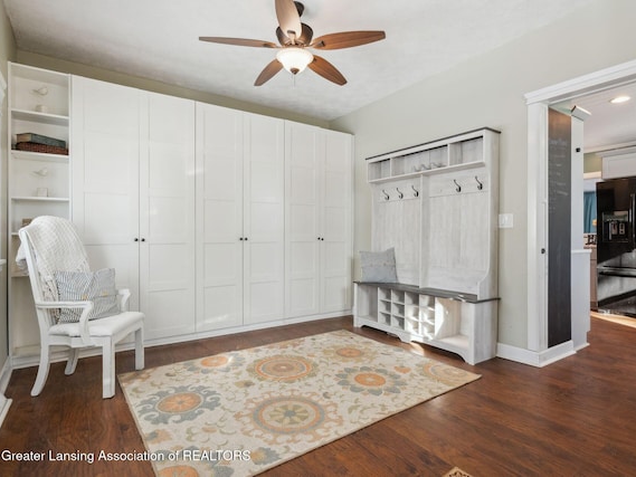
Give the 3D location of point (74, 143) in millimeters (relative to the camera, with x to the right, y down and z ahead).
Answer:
(-2051, -801, 3062)

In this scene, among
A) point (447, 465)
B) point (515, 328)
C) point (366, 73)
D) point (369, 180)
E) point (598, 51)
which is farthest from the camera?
point (369, 180)

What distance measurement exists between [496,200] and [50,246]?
140 inches

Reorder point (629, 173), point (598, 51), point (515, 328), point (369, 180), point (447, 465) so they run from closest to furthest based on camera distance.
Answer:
point (447, 465)
point (598, 51)
point (515, 328)
point (369, 180)
point (629, 173)

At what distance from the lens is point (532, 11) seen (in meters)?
2.60

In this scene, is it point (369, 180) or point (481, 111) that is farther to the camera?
point (369, 180)

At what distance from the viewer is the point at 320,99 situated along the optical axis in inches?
170

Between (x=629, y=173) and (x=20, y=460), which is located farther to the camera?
(x=629, y=173)

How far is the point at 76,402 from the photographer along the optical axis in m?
2.27

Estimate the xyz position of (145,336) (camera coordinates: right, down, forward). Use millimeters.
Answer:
(-1602, 916, 3377)

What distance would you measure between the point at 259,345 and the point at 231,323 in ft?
1.95

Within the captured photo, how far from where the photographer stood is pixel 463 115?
3.40 metres

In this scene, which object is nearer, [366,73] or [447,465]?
[447,465]

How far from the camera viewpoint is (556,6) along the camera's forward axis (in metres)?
2.53

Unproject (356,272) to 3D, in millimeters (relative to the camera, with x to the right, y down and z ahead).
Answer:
(502, 440, 4711)

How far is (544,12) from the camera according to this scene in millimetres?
2613

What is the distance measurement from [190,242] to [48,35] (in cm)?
205

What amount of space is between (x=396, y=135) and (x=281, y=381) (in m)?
2.94

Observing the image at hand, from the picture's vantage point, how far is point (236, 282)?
3.86 metres

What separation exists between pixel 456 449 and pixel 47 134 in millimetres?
3887

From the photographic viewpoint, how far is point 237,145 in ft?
12.6

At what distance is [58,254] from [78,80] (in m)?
1.51

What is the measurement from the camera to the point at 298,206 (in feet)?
14.1
